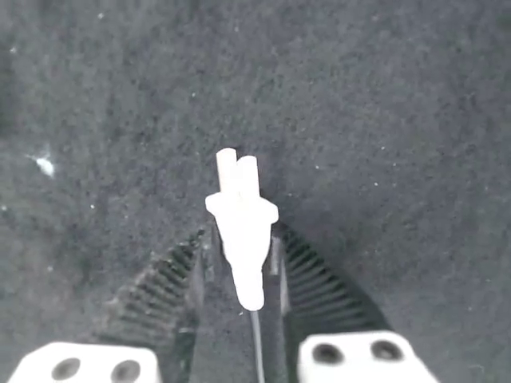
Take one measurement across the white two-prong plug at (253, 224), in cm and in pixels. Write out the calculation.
Actual span ≈ 1.9 cm
Edge pixels: (220, 236), (278, 216)
Span in pixels = √((278 - 220)² + (236 - 216)²) = 61 px
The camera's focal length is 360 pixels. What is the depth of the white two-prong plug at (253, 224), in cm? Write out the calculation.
Distance = focal length × actual span / span in pixels = 360 × 1.9 / 61 = 11.2 cm
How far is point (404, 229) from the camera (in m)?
0.124
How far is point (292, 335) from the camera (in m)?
0.082
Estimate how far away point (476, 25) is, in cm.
10.1
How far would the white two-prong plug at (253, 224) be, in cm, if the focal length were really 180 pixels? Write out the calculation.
Distance = focal length × actual span / span in pixels = 180 × 1.9 / 61 = 5.6 cm
